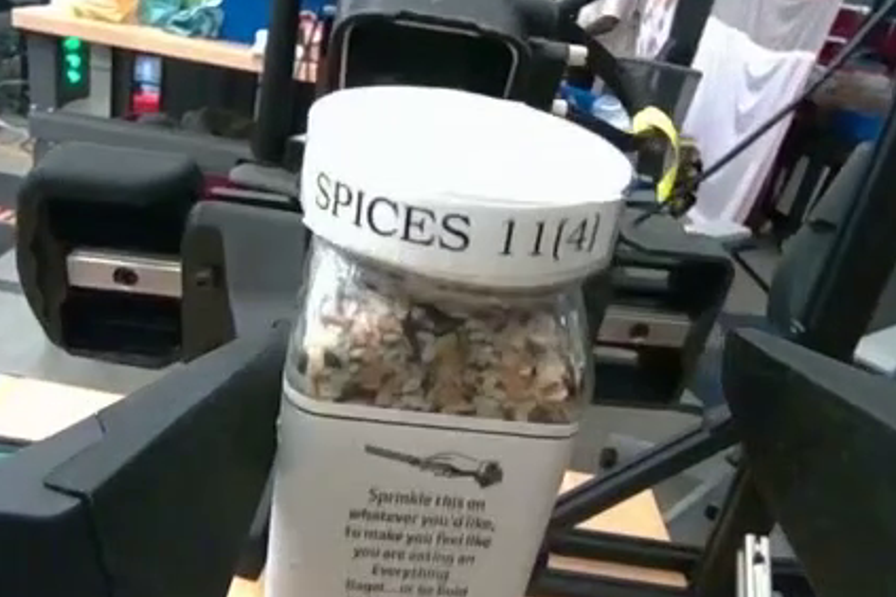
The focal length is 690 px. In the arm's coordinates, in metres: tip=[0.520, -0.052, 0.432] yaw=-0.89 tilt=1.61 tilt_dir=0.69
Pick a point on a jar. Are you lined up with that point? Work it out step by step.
Jar: pixel (439, 371)
Going straight down, the gripper lands at: (503, 369)
Error right in the image ≈ -0.012 m
Error up in the image ≈ -0.018 m
Image right, in the arm's axes = (cos(yaw), sin(yaw)) = (cos(-0.89), sin(-0.89)) = (0.629, -0.777)
Image up, in the arm's axes = (-sin(yaw), cos(yaw)) = (0.777, 0.629)
Move = error right * image right + error up * image up = -0.012 * (0.629, -0.777) + (-0.018) * (0.777, 0.629) = (-0.022, -0.002) m
Goal = tip + move = (0.520, -0.052) + (-0.022, -0.002) = (0.498, -0.054) m
Length of the move = sqrt((-0.022)^2 + (-0.002)^2) = 0.022 m
Lined up (within 0.02 m)? 0.022 >= 0.02, so no
